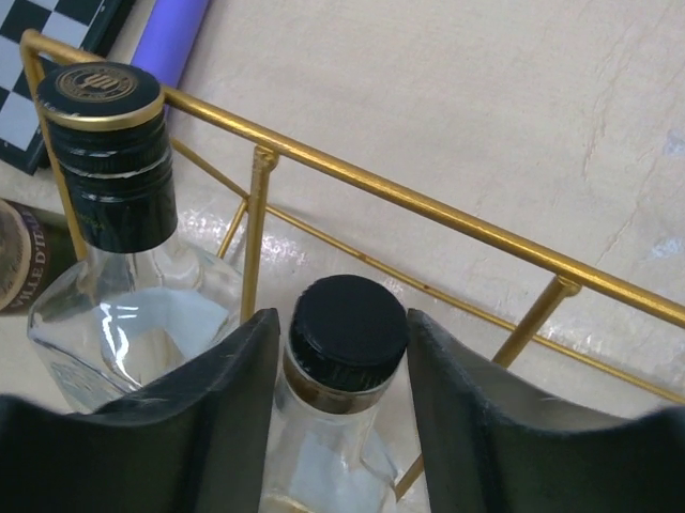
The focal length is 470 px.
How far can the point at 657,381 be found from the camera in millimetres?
291

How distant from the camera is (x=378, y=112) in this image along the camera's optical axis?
13.28 inches

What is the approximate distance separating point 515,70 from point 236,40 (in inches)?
8.25

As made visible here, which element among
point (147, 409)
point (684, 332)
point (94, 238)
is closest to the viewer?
point (147, 409)

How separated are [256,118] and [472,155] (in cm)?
16.1

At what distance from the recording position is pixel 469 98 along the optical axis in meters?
0.328

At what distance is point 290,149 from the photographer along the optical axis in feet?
0.400

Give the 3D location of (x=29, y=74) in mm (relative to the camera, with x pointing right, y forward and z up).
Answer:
(-98, 146, 57)

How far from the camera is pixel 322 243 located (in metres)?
0.333

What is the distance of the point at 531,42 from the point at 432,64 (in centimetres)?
7.0

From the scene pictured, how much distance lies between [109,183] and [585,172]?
0.297 m

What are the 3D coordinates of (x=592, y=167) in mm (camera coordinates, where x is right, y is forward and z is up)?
(169, 311, 60)

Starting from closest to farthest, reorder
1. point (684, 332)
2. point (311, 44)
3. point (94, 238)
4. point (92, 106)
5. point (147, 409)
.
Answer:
point (147, 409), point (92, 106), point (94, 238), point (684, 332), point (311, 44)

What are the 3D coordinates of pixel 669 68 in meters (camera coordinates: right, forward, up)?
(0.221, 0.310, 0.127)

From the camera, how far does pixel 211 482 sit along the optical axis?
0.247 ft

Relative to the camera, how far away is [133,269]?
0.147m

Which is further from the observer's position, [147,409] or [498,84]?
[498,84]

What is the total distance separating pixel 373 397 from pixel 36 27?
0.411m

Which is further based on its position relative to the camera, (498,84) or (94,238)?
(498,84)

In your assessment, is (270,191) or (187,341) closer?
(187,341)

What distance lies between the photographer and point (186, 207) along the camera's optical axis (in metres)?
0.352

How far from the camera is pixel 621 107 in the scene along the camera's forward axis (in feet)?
1.025

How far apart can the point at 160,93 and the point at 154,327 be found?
79 millimetres
